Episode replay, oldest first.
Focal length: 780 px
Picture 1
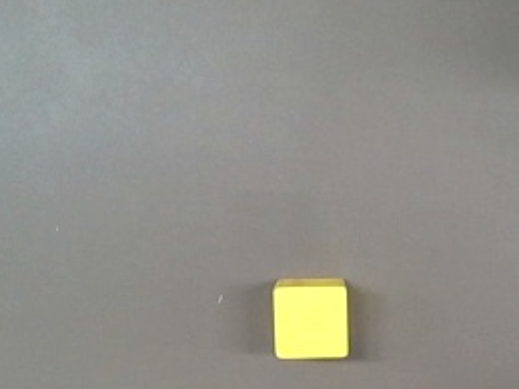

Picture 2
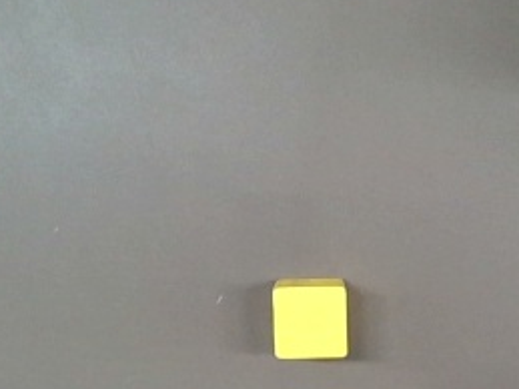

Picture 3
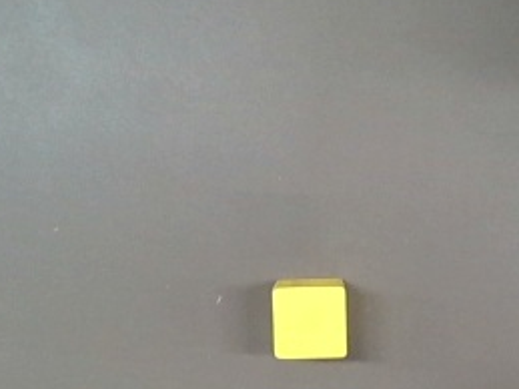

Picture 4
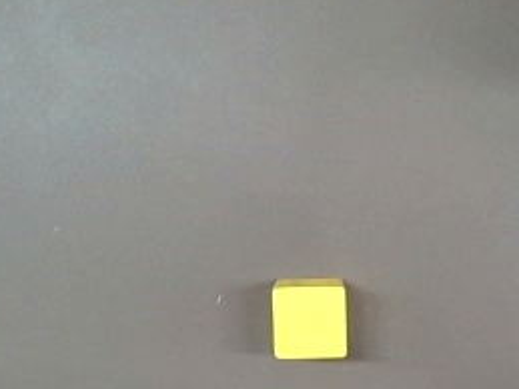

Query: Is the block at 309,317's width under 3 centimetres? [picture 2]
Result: No
